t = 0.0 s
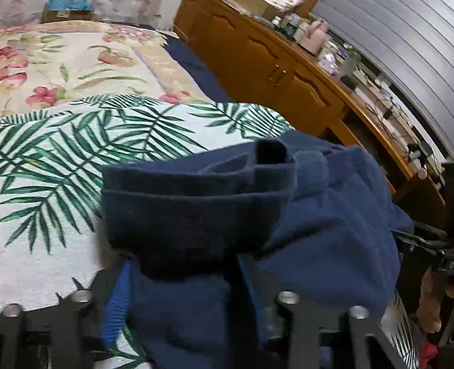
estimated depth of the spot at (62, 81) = 526 millimetres.
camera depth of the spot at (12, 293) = 71 millimetres.
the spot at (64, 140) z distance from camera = 131 millimetres.
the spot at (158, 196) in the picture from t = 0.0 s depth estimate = 93 millimetres.
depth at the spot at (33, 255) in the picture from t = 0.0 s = 87 millimetres.
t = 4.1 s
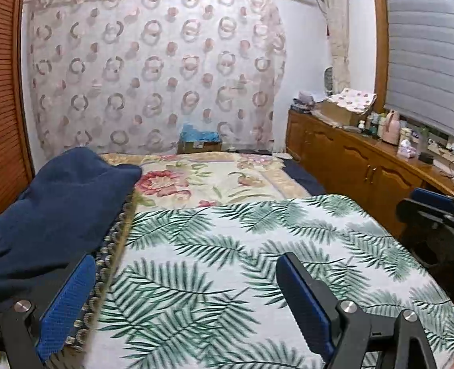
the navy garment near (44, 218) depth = 227 millimetres.
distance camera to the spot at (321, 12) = 1843 millimetres.
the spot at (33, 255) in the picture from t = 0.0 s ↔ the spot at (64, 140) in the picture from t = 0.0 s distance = 78 millimetres.
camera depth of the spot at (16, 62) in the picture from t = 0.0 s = 476 millimetres.
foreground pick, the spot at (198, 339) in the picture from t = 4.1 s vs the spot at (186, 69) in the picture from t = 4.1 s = The spot at (198, 339) in the picture from t = 4.1 s.
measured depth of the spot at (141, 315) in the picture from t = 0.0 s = 95 millimetres.
